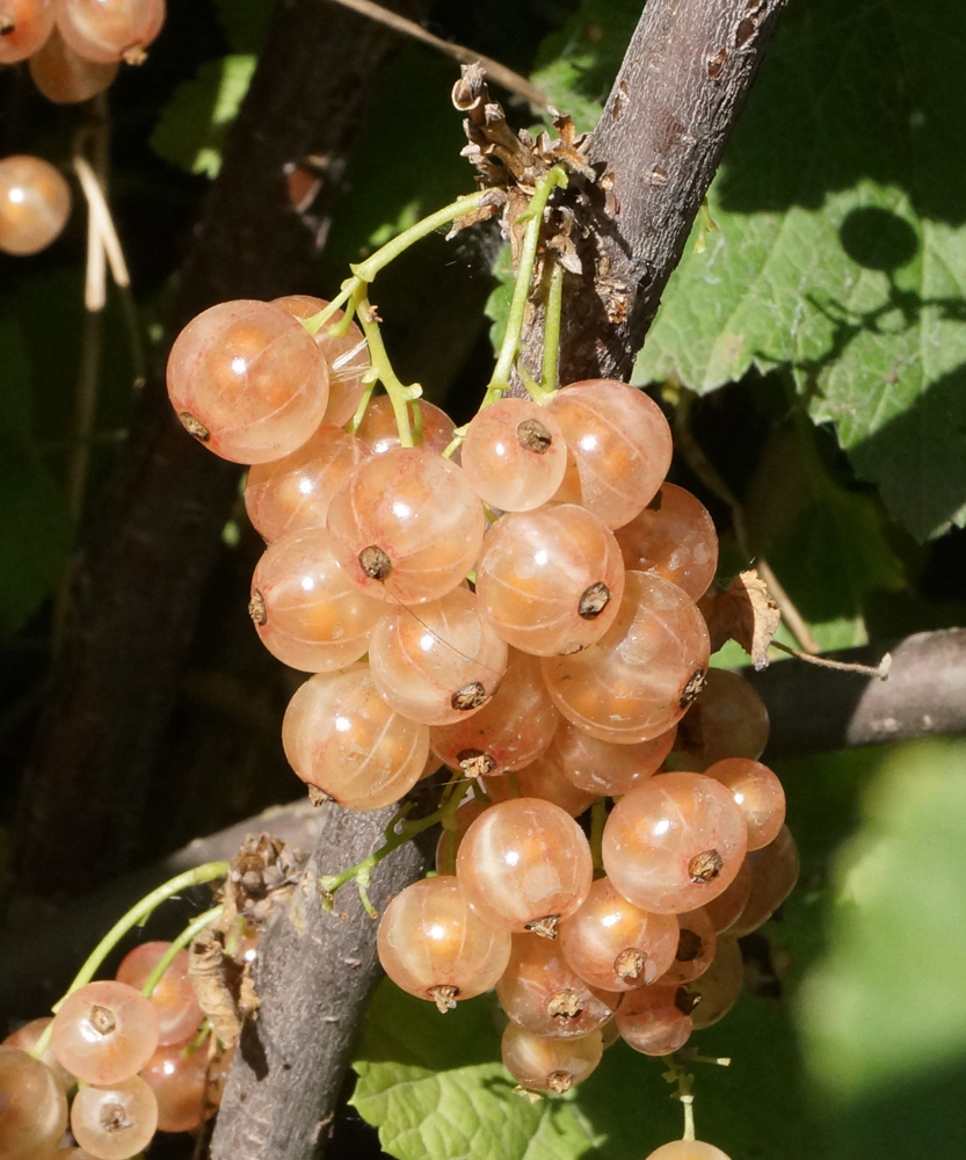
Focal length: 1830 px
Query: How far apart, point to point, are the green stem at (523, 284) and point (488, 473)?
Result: Around 0.011 m.
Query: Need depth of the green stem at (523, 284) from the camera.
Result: Around 0.107 m.
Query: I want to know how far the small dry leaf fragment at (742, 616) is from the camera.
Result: Around 0.125 m.
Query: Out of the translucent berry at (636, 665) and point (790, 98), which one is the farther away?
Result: Point (790, 98).
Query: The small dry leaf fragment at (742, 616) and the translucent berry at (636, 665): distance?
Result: Around 0.016 m.
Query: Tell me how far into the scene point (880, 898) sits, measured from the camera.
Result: Around 0.183 m.
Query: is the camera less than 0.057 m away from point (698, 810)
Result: No.
